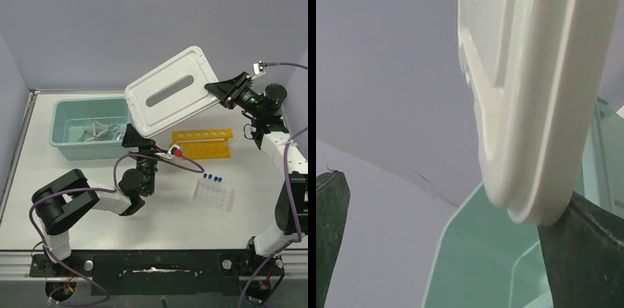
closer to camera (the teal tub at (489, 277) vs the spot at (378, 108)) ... the teal tub at (489, 277)
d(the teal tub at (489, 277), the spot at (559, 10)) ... 44.3 cm
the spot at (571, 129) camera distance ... 10.2 cm
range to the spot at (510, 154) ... 10.8 cm
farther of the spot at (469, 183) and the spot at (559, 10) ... the spot at (469, 183)
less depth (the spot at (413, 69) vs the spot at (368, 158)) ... the spot at (413, 69)
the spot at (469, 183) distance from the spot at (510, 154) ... 68.5 cm
